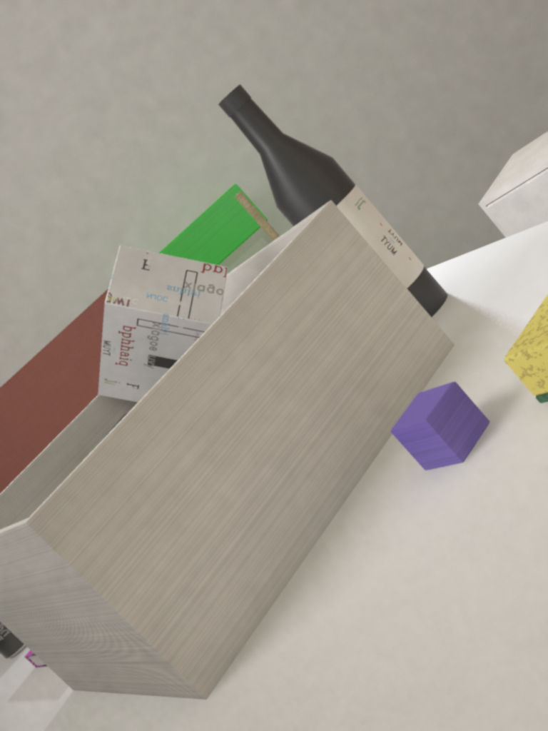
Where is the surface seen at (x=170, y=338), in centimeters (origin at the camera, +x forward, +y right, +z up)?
(82.4, -9.2, 2.4)

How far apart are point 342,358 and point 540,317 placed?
0.622ft

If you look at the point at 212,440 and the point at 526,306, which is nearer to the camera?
the point at 212,440

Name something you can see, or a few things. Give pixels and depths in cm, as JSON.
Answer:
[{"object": "box", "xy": [154, 318], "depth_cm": 80.1}]

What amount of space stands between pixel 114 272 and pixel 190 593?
30.7 centimetres

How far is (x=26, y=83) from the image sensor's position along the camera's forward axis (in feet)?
10.803

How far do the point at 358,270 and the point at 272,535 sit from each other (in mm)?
245

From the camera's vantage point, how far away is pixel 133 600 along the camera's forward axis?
0.611 metres

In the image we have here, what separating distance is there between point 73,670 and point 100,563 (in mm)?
222

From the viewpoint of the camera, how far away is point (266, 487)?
2.254 feet

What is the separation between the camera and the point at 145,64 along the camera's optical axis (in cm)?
330.9

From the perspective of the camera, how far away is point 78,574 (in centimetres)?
59.6

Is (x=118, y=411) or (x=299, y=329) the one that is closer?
(x=299, y=329)

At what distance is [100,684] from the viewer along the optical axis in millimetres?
760

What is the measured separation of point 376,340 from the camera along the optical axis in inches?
30.74

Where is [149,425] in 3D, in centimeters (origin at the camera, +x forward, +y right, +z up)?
(65.0, -8.7, -4.2)

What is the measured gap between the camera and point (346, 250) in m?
0.790

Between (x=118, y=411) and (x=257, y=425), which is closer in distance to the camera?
(x=257, y=425)
